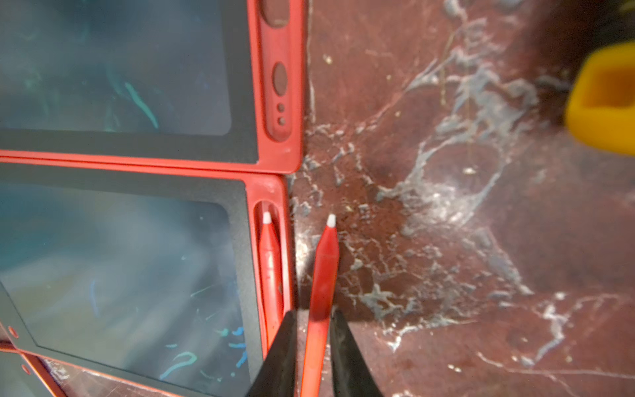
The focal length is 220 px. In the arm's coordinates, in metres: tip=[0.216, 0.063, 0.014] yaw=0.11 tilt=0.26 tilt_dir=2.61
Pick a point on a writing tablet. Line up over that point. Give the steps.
Writing tablet: pixel (120, 274)
Where the gripper would land: (313, 321)
Gap right in the image ≈ -0.104 m
Gap up in the image ≈ 0.003 m
Image right, in the arm's axes = (cos(yaw), sin(yaw)) = (cos(0.11), sin(0.11)) = (0.994, 0.110)
Image up, in the arm's axes = (-sin(yaw), cos(yaw)) = (-0.110, 0.994)
Move = gap right × image right + gap up × image up = -0.104 × (0.994, 0.110) + 0.003 × (-0.110, 0.994) = (-0.104, -0.008) m
New position = tip + move = (0.216, 0.063) + (-0.104, -0.008) = (0.112, 0.055) m
Length of the move = √((-0.104)² + (-0.008)²) = 0.104 m
Lined up already (within 0.02 m)? 0.104 ≥ 0.02, so no
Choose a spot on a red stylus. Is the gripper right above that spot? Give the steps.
Red stylus: pixel (323, 272)
Where the gripper would land: (313, 321)
Gap right in the image ≈ 0.005 m
Gap up in the image ≈ 0.024 m
Image right, in the arm's axes = (cos(yaw), sin(yaw)) = (cos(0.11), sin(0.11)) = (0.994, 0.110)
Image up, in the arm's axes = (-sin(yaw), cos(yaw)) = (-0.110, 0.994)
Move = gap right × image right + gap up × image up = 0.005 × (0.994, 0.110) + 0.024 × (-0.110, 0.994) = (0.002, 0.024) m
New position = tip + move = (0.216, 0.063) + (0.002, 0.024) = (0.218, 0.087) m
Length of the move = √(0.002² + 0.024²) = 0.024 m
Lined up (within 0.02 m)? 0.024 ≥ 0.02, so no
